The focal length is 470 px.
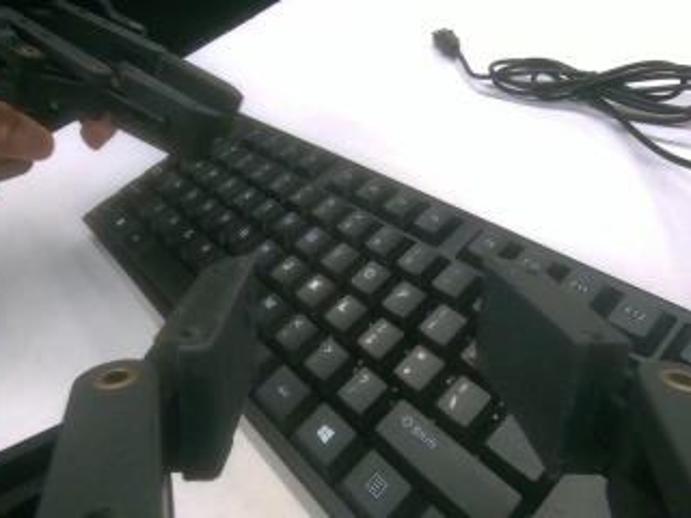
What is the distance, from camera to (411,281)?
7.60 inches

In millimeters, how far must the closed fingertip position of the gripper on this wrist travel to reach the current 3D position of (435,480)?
67

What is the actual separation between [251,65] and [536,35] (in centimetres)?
23.6

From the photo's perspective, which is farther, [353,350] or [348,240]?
[348,240]

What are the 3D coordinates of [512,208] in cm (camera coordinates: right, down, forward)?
(8.3, -2.5, 23.6)

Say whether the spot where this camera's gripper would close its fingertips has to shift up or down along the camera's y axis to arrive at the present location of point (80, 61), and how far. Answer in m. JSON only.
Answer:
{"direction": "up", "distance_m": 0.080}

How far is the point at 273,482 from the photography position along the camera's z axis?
16.9 cm

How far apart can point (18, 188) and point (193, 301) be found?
14.58 inches

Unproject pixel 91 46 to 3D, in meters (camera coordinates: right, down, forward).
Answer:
(-0.115, -0.097, 0.207)

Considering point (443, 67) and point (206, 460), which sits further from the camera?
point (443, 67)

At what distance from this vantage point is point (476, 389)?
15.4 cm

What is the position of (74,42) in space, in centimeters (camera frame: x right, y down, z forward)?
(-12.2, -9.8, 20.5)

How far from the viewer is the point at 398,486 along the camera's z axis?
140mm

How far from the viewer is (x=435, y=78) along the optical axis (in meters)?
0.335

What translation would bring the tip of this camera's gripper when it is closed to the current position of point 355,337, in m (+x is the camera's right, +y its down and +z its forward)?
(0.000, 0.022, 0.069)

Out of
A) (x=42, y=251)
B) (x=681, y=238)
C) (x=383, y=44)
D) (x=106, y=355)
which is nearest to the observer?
(x=681, y=238)

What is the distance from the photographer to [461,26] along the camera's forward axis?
381 millimetres

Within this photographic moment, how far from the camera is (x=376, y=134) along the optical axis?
0.304 m

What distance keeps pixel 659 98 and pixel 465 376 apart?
0.663 feet

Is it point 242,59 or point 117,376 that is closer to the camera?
point 117,376

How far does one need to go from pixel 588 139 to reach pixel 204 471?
0.852ft

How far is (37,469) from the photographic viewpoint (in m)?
0.060

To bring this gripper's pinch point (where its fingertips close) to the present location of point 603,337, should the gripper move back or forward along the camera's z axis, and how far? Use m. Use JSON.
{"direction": "back", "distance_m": 0.042}

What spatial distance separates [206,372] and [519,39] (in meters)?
0.362

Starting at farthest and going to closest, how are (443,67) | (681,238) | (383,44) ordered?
1. (383,44)
2. (443,67)
3. (681,238)

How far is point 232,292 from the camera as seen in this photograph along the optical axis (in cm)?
8.4
